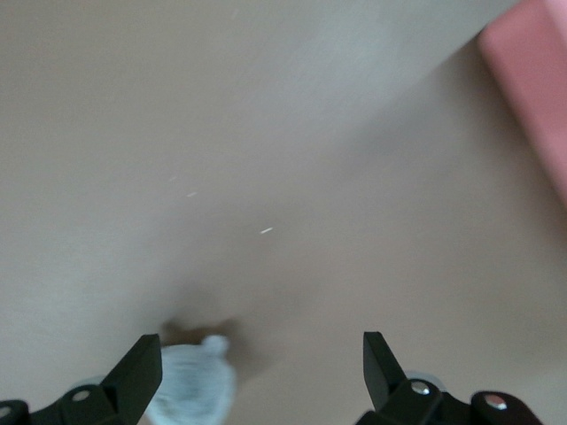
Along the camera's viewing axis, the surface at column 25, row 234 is 35.2 cm out.
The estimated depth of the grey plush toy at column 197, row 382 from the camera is 34.9 cm.
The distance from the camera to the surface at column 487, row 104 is 34.5 cm.
